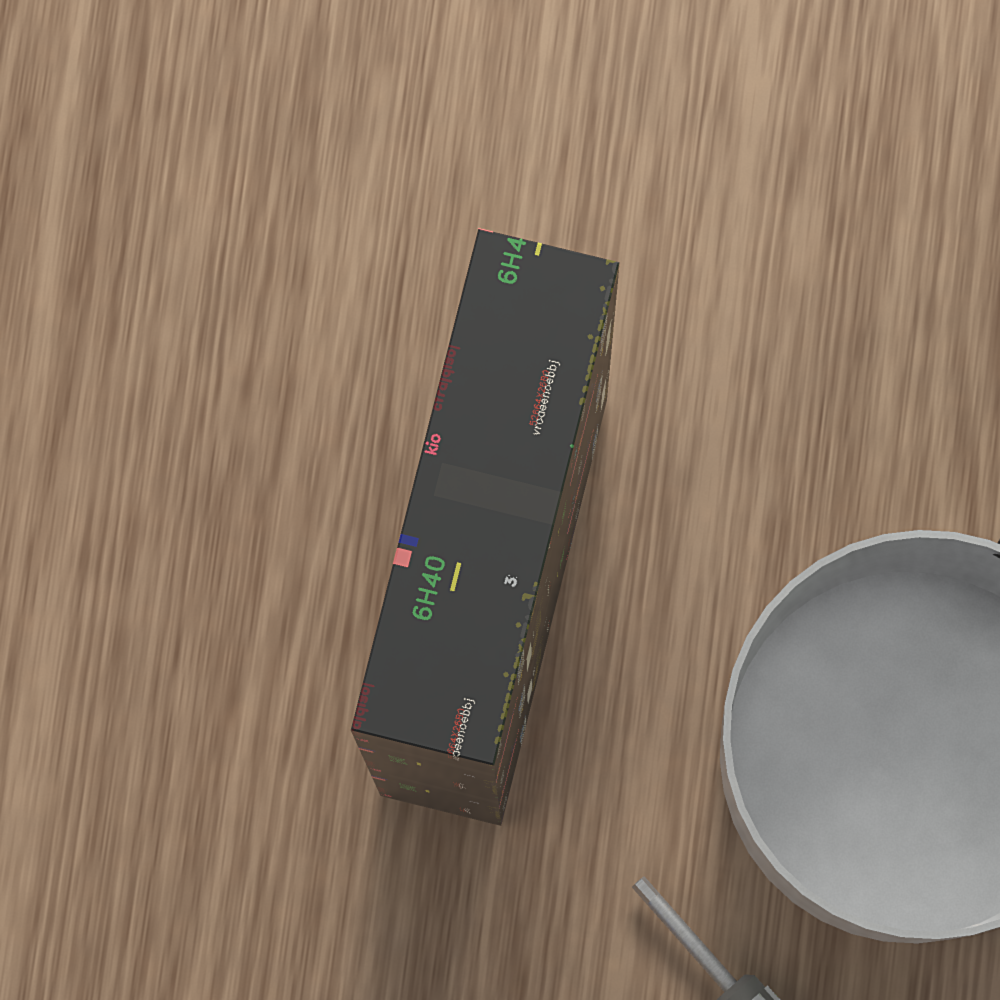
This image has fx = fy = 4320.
Find the depth of the box at (x=488, y=527). Answer in m. Just the number.
1.59
Is it more than 5 meters from the camera to the spot at (x=120, y=67)?
no
Determine the distance from the spot at (x=681, y=959) to the box at (x=488, y=527). Answer in m. Just the number.
0.35
i need the depth for the spot at (x=604, y=395)
Answer in m. Just the number.
1.85
How much distance separates the camera from the spot at (x=728, y=719) (m)? Just the number.
1.79
